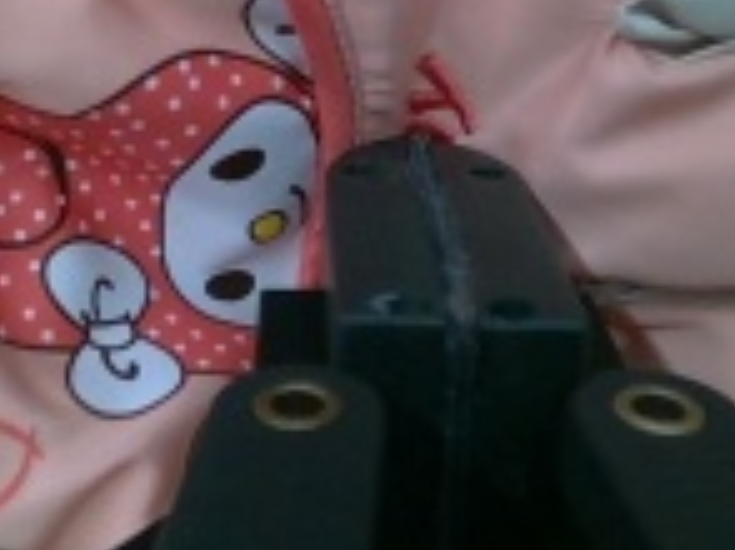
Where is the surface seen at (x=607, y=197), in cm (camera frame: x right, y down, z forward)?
(2.1, -0.7, 9.6)

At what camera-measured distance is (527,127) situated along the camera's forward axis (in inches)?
3.82

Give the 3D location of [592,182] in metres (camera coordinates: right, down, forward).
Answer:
(0.020, -0.008, 0.096)

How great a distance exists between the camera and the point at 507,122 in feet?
0.320

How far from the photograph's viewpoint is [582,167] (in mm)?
96

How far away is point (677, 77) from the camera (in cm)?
9.1

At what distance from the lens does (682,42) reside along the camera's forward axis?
91mm

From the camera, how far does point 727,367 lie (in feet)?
0.339

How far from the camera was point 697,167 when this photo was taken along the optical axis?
0.305ft

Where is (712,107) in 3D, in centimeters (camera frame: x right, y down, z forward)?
(2.9, -1.4, 9.2)

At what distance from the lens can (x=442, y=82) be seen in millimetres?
97

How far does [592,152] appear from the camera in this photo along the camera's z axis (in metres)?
0.095
